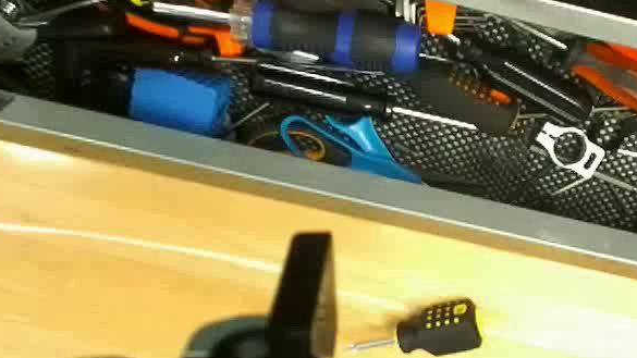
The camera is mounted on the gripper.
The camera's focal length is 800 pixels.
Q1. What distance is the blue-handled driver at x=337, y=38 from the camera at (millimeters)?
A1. ~616 mm

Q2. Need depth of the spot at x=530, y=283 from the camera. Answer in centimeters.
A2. ~57.9 cm

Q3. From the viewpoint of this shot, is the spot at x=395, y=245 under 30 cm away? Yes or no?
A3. no

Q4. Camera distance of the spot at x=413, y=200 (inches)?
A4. ~24.1 in

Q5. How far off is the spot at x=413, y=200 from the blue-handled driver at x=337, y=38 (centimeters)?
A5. ~13.5 cm

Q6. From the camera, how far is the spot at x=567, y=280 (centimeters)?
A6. ~57.1 cm

